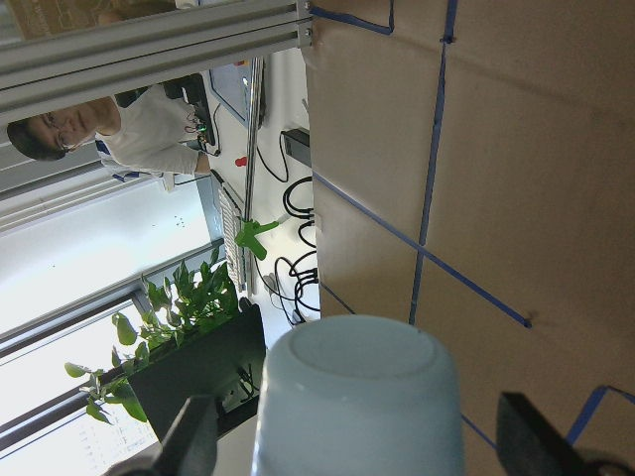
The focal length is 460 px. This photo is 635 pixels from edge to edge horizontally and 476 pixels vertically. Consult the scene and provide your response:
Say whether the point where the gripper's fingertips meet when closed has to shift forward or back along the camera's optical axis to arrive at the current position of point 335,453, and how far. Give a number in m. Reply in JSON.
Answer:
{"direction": "back", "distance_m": 0.045}

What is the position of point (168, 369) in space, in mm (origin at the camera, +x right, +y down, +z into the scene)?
(-325, 282, 990)

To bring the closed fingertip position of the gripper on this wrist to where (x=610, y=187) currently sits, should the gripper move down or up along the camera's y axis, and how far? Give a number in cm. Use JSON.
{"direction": "up", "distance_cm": 9.7}

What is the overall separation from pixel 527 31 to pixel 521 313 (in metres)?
0.28

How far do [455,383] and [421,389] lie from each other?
0.02 m

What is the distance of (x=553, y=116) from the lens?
37.2 cm

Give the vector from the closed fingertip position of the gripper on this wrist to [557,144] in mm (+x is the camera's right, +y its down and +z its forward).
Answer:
(184, -135, 219)

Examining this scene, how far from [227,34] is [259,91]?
332 mm

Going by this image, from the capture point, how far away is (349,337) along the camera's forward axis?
14.0 centimetres

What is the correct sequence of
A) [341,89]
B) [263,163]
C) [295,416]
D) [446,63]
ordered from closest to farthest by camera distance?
[295,416] → [446,63] → [341,89] → [263,163]

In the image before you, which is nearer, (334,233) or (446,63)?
(446,63)

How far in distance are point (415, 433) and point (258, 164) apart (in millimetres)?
1007

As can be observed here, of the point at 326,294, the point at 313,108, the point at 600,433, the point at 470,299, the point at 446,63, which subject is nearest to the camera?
the point at 446,63

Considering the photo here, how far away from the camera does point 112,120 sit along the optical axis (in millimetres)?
1441

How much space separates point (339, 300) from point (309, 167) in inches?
9.88

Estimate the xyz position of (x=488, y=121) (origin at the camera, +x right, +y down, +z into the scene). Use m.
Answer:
(0.156, -0.107, 0.425)

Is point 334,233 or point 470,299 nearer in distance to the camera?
point 470,299

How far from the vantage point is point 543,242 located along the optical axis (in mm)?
429

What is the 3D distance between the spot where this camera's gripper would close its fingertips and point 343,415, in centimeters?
4.7

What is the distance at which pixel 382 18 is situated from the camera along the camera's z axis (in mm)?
480

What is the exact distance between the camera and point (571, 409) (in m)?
0.48

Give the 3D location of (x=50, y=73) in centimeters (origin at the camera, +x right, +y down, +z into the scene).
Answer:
(-25.2, -15.3, 42.9)

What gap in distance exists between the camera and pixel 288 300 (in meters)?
1.27

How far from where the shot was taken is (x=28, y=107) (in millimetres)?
432

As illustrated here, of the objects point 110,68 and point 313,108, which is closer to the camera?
point 110,68

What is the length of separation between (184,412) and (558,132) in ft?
1.19

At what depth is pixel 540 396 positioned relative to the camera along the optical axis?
51.5 centimetres
